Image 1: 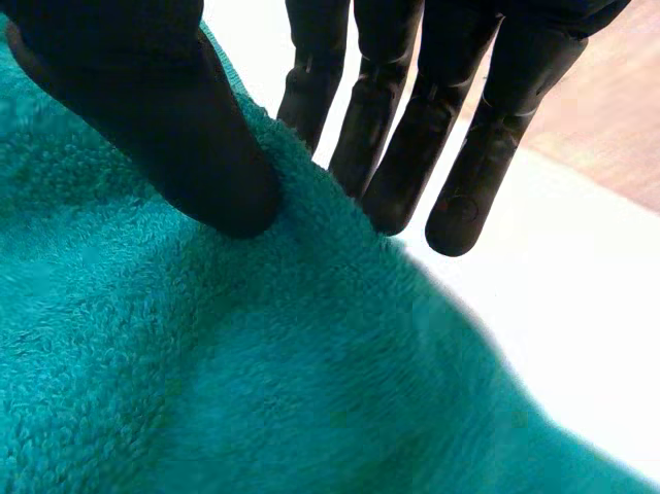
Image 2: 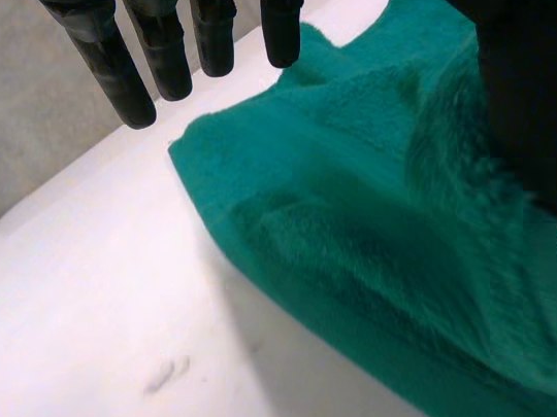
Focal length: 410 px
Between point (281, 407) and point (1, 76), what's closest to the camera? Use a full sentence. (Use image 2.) Of the two, point (281, 407) and point (1, 76), the one nearest the camera is point (281, 407).
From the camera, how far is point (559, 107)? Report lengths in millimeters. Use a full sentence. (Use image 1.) Looking through the camera, point (559, 107) is about 547 mm away.
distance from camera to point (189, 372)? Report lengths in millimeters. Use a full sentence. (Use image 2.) The depth of point (189, 372) is 195 mm.
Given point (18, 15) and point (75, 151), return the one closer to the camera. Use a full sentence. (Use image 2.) Between point (18, 15) and point (75, 151), the lens is nearest to point (18, 15).
